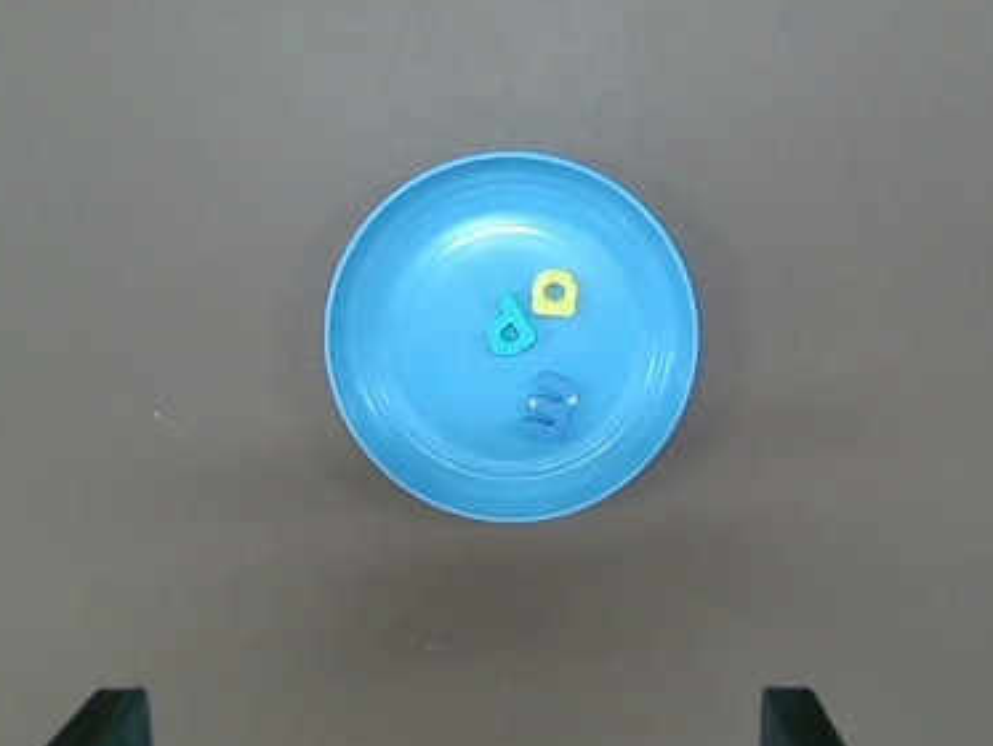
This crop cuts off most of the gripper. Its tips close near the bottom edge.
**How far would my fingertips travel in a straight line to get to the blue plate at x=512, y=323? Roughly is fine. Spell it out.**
Four hundred three millimetres

